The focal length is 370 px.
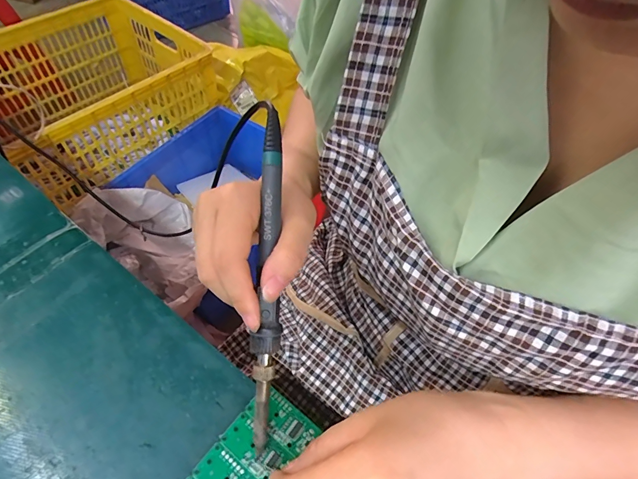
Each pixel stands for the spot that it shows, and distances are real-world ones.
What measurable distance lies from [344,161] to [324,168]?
17 millimetres

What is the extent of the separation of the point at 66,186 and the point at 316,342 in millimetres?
873

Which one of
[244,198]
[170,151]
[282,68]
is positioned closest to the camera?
[244,198]

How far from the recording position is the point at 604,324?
0.530 ft

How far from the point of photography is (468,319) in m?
0.194

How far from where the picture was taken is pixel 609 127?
169mm

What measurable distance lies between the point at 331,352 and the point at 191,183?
3.236 ft

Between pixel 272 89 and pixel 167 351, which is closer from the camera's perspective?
pixel 167 351

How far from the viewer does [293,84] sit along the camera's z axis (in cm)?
122.9

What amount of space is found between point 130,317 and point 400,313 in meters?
0.194

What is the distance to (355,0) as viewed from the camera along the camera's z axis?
7.81 inches

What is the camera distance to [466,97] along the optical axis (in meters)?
0.189

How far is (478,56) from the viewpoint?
0.597 ft

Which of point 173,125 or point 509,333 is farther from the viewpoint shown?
point 173,125

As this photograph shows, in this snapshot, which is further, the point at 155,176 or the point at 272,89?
the point at 272,89

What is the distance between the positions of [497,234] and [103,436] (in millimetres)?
259

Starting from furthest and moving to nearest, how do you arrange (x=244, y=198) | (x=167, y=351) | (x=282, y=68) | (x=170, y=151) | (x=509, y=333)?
1. (x=282, y=68)
2. (x=170, y=151)
3. (x=167, y=351)
4. (x=244, y=198)
5. (x=509, y=333)

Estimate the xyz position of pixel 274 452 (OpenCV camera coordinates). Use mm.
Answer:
(-27, 128, 222)

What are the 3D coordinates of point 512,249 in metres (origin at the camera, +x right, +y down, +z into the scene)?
(0.094, 0.005, 0.180)

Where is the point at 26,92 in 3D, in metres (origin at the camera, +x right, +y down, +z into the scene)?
(-0.848, -0.424, 1.059)

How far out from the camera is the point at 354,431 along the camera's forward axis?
0.197 meters

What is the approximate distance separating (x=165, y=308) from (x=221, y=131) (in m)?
1.000

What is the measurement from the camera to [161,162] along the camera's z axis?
40.83 inches
